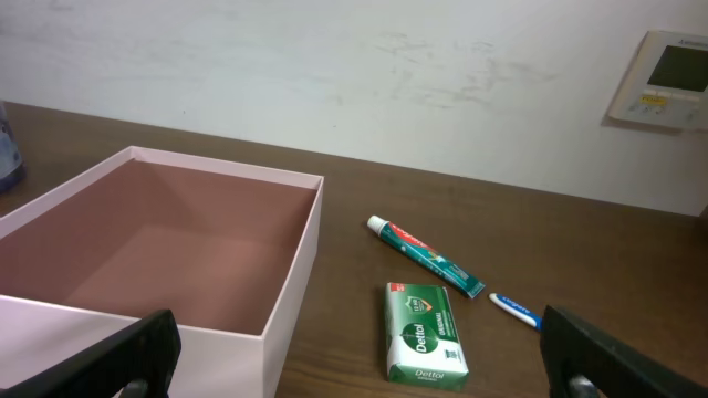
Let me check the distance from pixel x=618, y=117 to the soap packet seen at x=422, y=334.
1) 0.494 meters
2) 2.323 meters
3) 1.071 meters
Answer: 1
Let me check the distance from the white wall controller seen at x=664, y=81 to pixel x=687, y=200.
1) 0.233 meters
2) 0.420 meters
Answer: 1
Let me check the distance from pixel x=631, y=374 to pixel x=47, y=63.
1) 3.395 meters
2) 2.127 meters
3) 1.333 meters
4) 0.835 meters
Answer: 4
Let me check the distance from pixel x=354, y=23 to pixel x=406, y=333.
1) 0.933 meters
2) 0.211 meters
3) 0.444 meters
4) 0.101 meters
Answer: 3
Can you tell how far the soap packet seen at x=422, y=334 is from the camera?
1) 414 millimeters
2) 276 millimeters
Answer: 2
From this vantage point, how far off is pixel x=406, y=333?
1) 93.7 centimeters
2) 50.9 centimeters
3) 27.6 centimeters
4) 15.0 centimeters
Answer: 3
